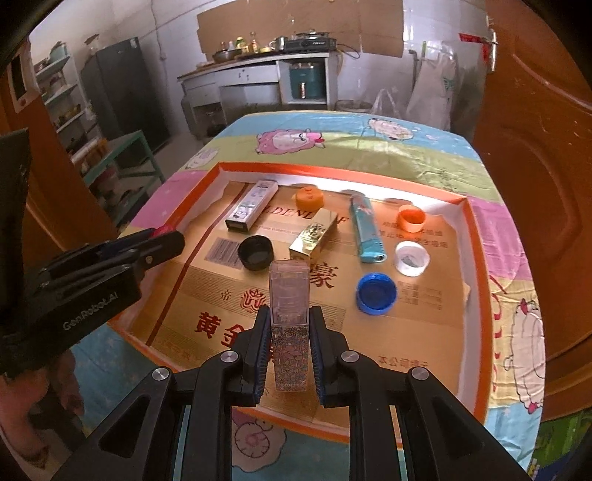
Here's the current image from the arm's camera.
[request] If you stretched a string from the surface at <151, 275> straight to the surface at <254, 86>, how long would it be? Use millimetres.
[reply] Close to 1929 millimetres.
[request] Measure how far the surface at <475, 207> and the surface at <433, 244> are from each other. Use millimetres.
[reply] Around 118 millimetres, point to point.
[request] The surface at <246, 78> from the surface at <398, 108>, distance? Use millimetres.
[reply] Straight line: 1019 millimetres.
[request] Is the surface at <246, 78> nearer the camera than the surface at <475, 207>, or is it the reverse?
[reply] The surface at <475, 207> is the nearer one.
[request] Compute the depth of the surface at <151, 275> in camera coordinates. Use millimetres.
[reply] 195 millimetres from the camera.
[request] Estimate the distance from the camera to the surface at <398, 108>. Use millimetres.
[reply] 985 millimetres from the camera.
